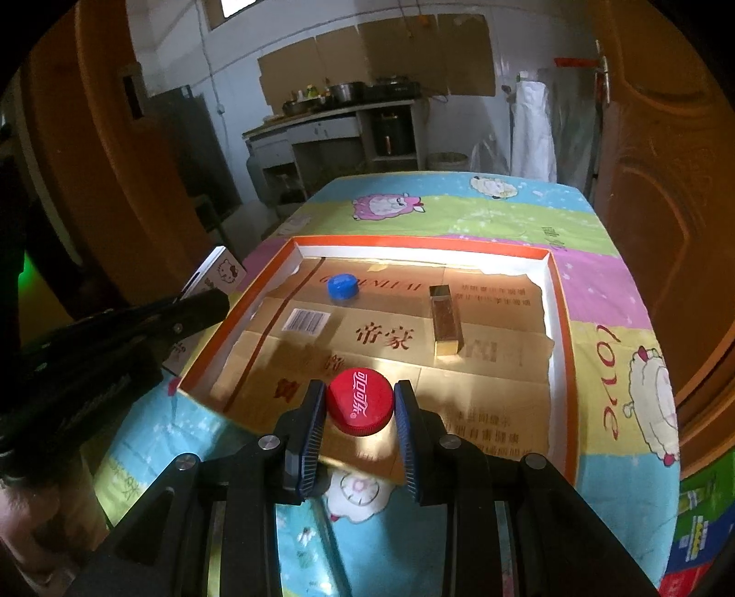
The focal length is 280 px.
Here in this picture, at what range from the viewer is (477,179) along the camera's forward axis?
46.0 centimetres

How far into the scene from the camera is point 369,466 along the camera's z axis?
0.551ft

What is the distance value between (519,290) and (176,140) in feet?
9.468

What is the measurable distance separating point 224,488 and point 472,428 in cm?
15.8

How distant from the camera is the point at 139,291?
25.9 cm

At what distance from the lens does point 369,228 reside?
0.388m

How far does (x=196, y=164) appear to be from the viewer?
82.15 inches

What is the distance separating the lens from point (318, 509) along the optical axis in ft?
0.484

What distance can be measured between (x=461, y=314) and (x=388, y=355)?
0.075 m

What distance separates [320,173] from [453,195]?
174.1 centimetres

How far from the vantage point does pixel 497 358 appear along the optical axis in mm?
199

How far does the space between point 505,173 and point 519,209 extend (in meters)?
1.036

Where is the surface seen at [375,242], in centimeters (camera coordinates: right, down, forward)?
(1.5, -7.9, 30.5)

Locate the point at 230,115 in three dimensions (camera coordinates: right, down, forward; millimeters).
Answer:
(-1235, -1866, 1952)

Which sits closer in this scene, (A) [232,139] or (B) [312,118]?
(B) [312,118]

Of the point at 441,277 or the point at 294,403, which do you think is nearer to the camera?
the point at 294,403

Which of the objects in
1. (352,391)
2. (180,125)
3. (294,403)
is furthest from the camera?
(180,125)

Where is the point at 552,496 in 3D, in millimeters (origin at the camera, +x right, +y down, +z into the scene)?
(50, 48, 50)

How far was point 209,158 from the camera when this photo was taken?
2.173 meters

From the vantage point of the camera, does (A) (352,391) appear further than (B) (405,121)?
No

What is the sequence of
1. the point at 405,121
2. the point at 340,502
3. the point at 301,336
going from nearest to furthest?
the point at 340,502 < the point at 301,336 < the point at 405,121

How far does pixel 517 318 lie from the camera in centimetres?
22.0

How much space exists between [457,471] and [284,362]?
0.649 feet
